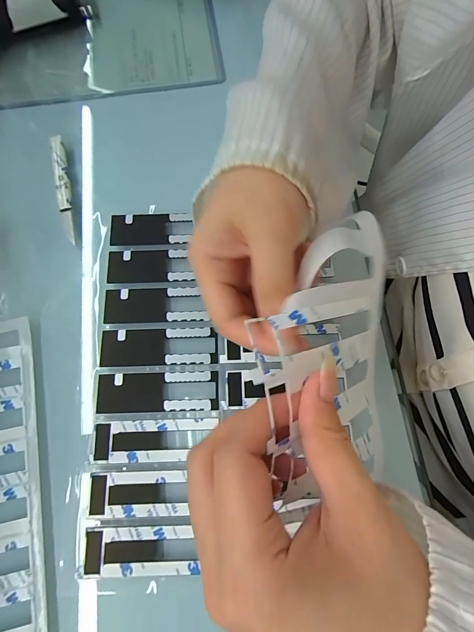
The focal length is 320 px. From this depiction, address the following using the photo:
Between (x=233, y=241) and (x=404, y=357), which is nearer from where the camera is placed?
(x=233, y=241)

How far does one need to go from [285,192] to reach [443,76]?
192 mm

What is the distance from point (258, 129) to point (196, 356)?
0.150 m

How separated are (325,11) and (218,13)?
224mm

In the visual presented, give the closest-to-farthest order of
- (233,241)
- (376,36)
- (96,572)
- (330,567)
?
(330,567)
(233,241)
(96,572)
(376,36)

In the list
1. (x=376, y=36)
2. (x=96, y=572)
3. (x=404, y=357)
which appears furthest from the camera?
(x=404, y=357)

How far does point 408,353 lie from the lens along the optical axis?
0.293m

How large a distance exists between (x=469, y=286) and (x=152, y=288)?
0.224 meters

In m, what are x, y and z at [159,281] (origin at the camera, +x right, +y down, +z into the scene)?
(-0.061, -0.027, 0.252)

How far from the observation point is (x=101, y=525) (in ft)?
0.677

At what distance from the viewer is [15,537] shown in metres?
0.204

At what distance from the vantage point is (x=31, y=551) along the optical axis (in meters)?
0.203

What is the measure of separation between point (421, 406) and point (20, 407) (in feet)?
1.050

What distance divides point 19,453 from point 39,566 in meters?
0.071

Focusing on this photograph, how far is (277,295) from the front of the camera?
0.156 meters

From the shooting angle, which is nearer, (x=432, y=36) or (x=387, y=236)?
(x=432, y=36)

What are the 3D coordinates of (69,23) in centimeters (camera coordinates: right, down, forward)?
(-16.9, -29.6, 32.1)

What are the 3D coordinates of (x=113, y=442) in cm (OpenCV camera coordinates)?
(-8.6, 8.7, 22.0)

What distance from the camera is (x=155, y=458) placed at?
217 mm

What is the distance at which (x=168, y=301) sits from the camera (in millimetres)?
247

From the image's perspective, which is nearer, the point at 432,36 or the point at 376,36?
the point at 432,36

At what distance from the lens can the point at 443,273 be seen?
22.8 cm

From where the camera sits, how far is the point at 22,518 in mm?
208
